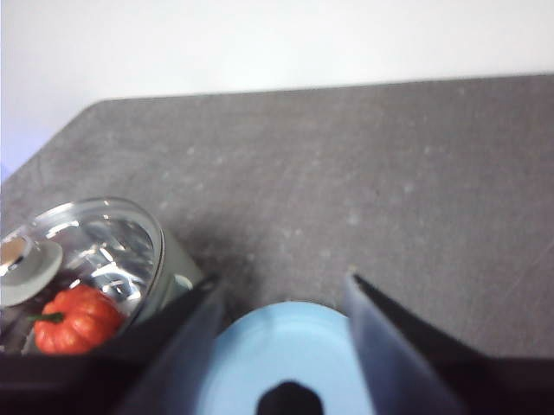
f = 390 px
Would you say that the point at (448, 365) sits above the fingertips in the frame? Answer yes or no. No.
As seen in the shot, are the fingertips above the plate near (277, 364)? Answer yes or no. Yes.
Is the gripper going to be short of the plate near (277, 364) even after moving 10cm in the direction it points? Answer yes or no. Yes.
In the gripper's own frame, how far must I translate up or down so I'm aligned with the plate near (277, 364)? 23.0cm down.
